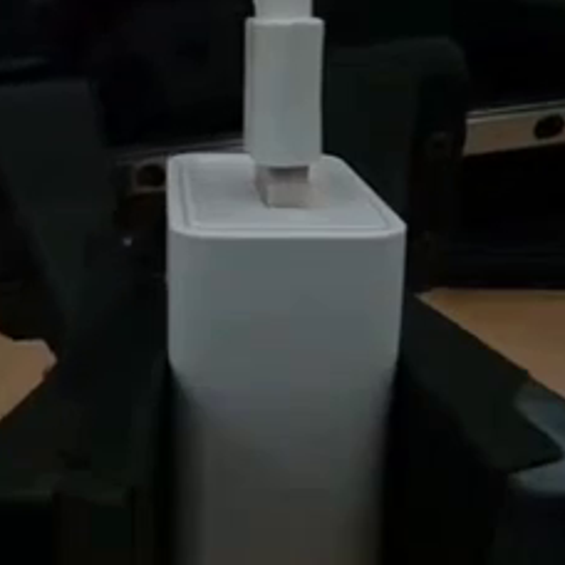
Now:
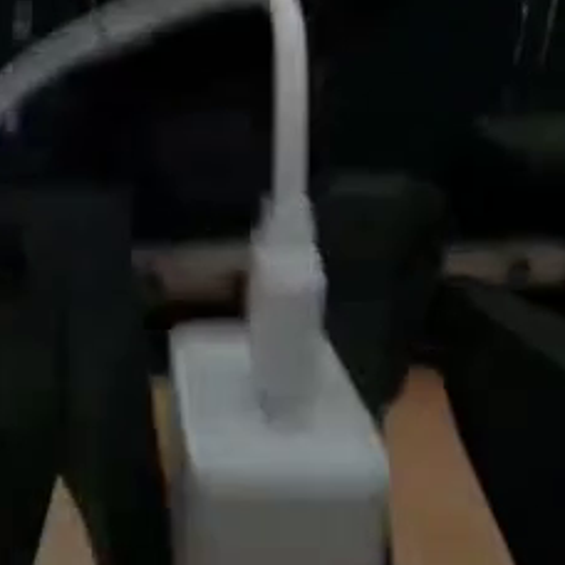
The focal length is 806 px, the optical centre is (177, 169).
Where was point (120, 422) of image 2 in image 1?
moved
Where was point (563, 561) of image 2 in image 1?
on the gripper
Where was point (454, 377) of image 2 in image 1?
on the gripper
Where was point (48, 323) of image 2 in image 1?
on the gripper
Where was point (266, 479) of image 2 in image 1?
moved
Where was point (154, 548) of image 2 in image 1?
moved
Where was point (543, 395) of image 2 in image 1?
on the gripper
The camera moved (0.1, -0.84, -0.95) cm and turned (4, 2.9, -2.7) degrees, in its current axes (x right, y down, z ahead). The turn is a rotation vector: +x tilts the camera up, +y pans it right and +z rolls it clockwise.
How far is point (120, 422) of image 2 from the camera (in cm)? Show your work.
In image 1: it moved, so can't triangulate
Estimated depth ≈ 13.8 cm
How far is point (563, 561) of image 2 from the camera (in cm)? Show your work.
In image 1: it moves with the camera, so can't triangulate
Estimated depth ≈ 7.6 cm
